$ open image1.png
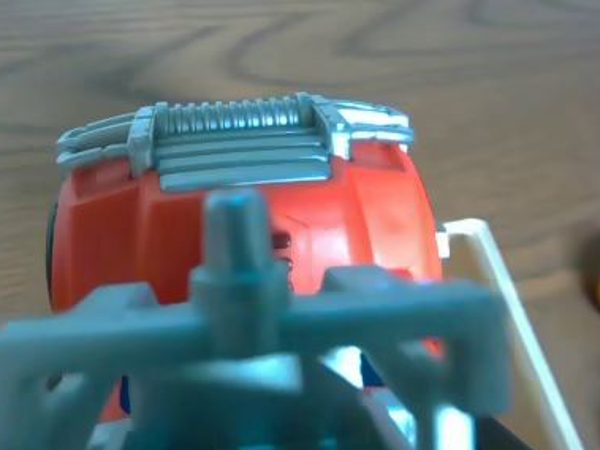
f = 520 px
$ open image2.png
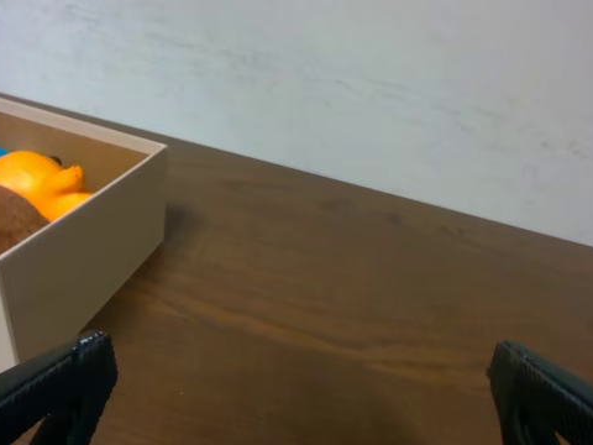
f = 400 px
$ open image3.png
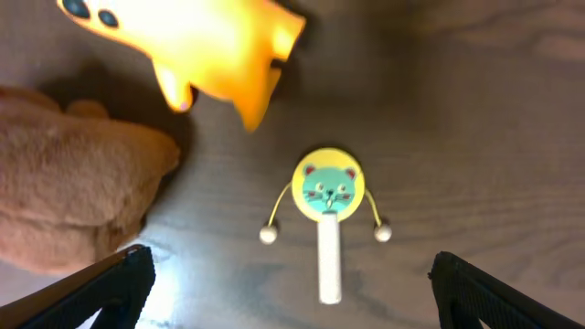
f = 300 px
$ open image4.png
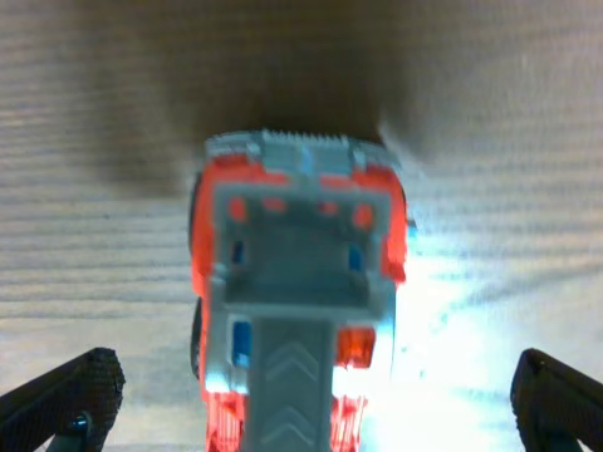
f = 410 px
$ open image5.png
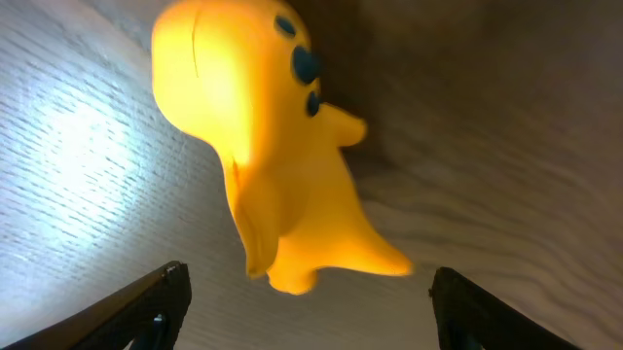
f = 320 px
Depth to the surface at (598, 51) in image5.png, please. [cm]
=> 19.7 cm.
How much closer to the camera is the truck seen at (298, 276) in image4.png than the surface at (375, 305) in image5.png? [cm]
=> 16.4 cm.
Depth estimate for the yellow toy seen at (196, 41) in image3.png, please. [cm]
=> 14.8 cm.
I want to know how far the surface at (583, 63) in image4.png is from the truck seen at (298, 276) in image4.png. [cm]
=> 11.4 cm.
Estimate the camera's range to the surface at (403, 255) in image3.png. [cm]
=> 22.2 cm.
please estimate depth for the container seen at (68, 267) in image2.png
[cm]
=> 25.8 cm.
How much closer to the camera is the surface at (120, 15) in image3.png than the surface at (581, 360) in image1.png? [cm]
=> 24.7 cm.
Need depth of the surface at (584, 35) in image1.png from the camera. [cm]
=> 53.0 cm.
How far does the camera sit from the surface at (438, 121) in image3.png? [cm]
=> 22.7 cm.
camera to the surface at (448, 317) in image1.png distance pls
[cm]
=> 5.7 cm.
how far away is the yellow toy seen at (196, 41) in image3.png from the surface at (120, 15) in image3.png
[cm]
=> 3.9 cm.
